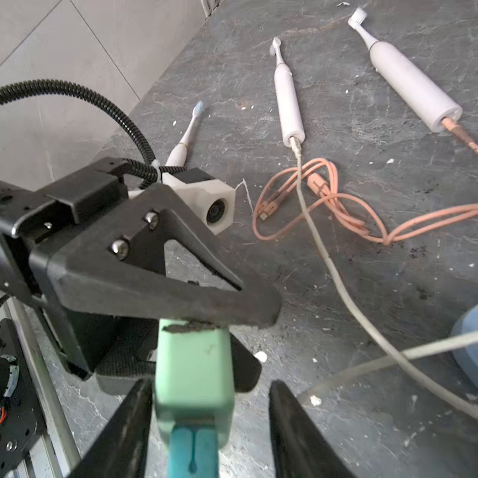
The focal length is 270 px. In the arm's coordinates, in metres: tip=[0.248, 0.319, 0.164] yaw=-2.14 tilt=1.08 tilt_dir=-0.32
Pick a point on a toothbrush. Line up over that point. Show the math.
Toothbrush: pixel (428, 100)
Spot straight below the gripper: (215, 392)
Error right in the picture ≈ 0.165 m
Error up in the picture ≈ 0.229 m
Picture right, in the arm's axes = (cos(yaw), sin(yaw)) = (cos(-2.14), sin(-2.14)) = (-0.539, -0.842)
Picture up, in the arm's axes = (-sin(yaw), cos(yaw)) = (0.842, -0.539)
Move = error right · picture right + error up · picture up = 0.165 · (-0.539, -0.842) + 0.229 · (0.842, -0.539) = (0.104, -0.262) m
New position = tip + move = (0.248, 0.319) + (0.104, -0.262) = (0.352, 0.057) m
Distance to move = √(0.104² + (-0.262)²) = 0.282 m
Already lined up (within 0.02 m)? 0.282 ≥ 0.02, so no
